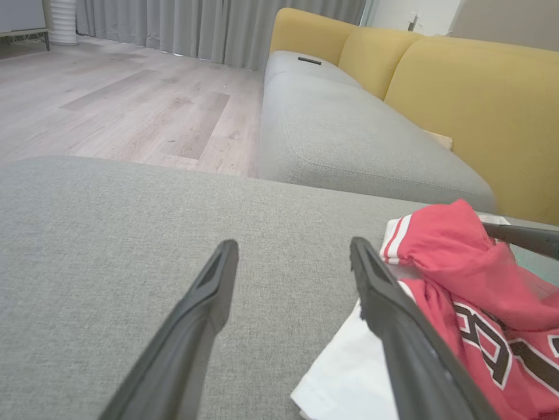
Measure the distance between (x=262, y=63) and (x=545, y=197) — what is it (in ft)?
10.882

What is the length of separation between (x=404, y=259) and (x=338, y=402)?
0.425 ft

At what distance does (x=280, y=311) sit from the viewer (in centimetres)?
20.7

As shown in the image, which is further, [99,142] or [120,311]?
[99,142]

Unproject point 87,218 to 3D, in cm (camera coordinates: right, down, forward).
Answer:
(-17.5, 0.8, 26.4)

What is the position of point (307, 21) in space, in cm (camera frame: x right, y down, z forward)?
(23.7, -159.7, 244.9)

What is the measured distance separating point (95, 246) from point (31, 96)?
68.40 inches

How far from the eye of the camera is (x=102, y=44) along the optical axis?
2910mm

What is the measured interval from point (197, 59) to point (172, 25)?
0.412m

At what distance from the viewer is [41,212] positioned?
10.36 inches

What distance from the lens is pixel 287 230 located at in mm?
294

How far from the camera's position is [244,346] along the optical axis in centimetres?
18.1

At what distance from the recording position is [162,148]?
48.86 inches

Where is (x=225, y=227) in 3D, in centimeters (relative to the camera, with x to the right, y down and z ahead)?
(-5.3, 1.8, 28.0)

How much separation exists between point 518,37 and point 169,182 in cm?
149.4

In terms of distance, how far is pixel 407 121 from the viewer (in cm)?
102.2

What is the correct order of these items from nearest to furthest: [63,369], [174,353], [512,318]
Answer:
[174,353] < [63,369] < [512,318]

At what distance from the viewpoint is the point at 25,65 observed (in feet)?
6.075

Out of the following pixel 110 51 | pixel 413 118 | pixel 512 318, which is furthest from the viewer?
pixel 110 51

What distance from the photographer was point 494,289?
187 millimetres

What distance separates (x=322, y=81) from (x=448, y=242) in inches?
48.65

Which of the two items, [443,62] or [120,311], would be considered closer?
[120,311]
